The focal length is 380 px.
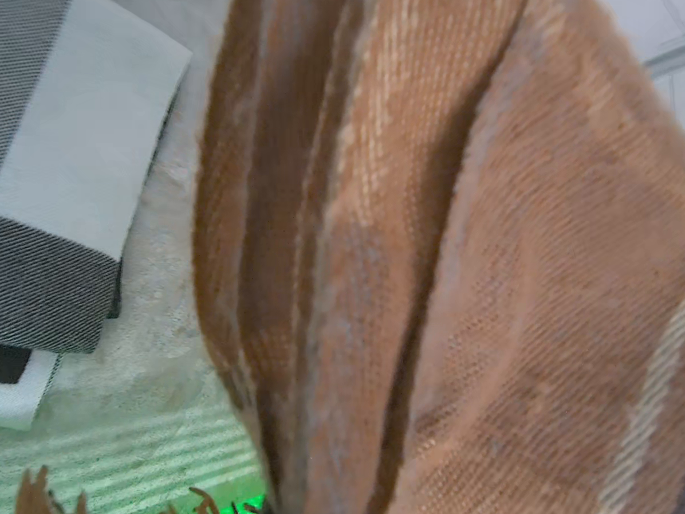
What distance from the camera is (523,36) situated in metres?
0.07

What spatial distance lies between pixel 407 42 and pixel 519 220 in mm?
40

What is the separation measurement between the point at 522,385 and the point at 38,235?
262 mm

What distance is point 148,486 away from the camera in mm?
262

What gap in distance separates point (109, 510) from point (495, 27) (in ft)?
1.05

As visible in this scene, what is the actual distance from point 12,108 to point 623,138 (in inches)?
11.68

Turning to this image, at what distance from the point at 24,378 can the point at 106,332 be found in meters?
0.05

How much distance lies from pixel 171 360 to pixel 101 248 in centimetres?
8.9

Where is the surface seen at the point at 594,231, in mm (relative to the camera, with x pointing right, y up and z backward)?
(54, 5, -85)

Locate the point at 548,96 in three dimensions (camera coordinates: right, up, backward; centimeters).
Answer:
(3.8, 2.8, -7.3)

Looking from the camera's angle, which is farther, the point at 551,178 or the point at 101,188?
the point at 101,188

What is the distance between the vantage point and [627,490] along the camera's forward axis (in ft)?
0.30

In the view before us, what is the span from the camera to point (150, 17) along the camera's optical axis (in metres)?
0.28

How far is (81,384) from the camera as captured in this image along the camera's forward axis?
0.795 feet

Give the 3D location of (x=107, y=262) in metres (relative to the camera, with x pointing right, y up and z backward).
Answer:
(-0.156, -0.003, -0.247)

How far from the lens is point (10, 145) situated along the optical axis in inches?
8.51

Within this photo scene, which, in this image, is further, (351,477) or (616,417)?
(616,417)

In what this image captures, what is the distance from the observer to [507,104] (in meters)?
0.07

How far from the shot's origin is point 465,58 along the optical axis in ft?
0.21

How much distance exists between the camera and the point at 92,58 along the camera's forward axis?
0.25 metres

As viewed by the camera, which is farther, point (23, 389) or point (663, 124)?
point (23, 389)

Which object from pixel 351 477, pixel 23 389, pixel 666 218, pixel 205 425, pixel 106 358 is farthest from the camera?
pixel 205 425

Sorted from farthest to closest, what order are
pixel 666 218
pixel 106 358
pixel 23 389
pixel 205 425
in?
1. pixel 205 425
2. pixel 106 358
3. pixel 23 389
4. pixel 666 218
